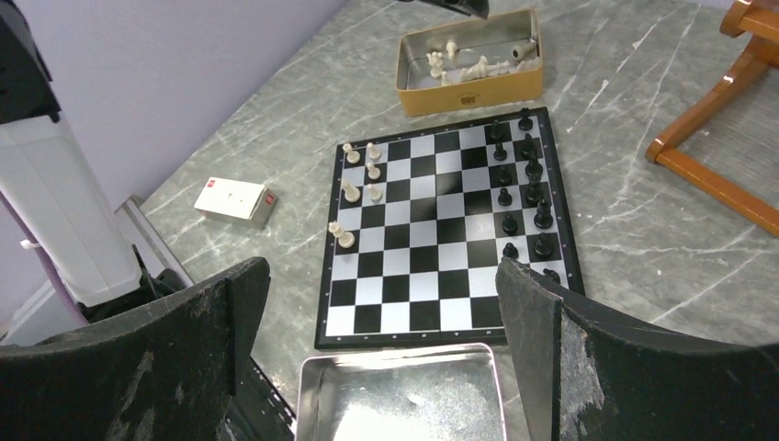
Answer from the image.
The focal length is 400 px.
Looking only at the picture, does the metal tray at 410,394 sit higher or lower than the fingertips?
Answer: lower
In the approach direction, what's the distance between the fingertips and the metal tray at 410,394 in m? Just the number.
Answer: 0.040
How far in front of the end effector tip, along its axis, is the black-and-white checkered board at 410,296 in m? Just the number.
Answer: 0.132
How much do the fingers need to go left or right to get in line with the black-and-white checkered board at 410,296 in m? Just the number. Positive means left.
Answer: -0.020
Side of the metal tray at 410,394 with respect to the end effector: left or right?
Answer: right
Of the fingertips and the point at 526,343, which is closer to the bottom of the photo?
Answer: the point at 526,343
